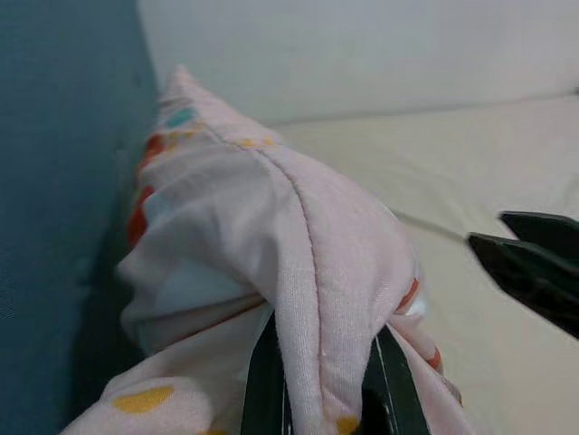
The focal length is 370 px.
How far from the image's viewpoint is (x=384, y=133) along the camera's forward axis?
0.922 meters

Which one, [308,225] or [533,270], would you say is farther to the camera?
[533,270]

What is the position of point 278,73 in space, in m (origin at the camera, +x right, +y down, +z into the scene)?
(-0.035, -0.342, 0.888)

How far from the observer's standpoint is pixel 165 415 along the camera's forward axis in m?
0.090

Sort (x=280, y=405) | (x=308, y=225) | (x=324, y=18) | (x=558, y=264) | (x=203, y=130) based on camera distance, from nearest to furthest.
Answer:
(x=280, y=405), (x=308, y=225), (x=558, y=264), (x=203, y=130), (x=324, y=18)

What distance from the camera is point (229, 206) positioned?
0.126 m

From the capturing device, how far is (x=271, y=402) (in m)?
0.062

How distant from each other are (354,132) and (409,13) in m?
0.312

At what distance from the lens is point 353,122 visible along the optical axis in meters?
0.962

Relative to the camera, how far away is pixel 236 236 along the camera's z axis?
0.357 feet

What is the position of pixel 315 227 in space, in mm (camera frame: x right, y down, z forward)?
(5, 3, 86)

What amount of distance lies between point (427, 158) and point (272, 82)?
41.1cm

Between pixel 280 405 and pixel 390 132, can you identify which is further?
pixel 390 132

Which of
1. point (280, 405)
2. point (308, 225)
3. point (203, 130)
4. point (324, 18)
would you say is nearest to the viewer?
point (280, 405)

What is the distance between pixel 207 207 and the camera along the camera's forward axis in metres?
0.137

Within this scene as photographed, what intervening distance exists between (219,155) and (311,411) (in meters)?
0.131

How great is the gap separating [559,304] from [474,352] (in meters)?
0.386

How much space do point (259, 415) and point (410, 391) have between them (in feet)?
0.087

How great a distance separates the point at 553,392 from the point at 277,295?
21.73 inches

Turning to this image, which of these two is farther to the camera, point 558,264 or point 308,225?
point 558,264

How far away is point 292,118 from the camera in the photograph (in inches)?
37.65

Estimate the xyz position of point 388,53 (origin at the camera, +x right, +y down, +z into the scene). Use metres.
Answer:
(0.243, -0.411, 0.927)

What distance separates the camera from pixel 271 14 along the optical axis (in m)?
0.825
